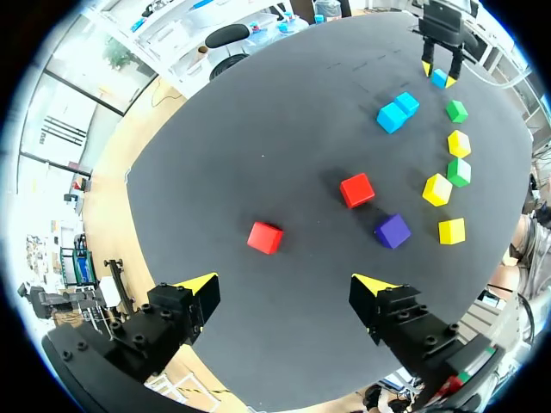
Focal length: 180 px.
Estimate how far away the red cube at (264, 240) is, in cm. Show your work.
True size: about 3.3 cm
Endpoints: (260, 251), (270, 226)
Size in the image = sqrt((270 - 260)^2 + (251 - 226)^2) = 27 px
Distance = focal length * true size / size in the image = 180 * 3.3 / 27 = 22.0 cm
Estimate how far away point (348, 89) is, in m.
0.240
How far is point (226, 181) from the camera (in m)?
0.265
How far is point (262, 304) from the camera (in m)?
0.229
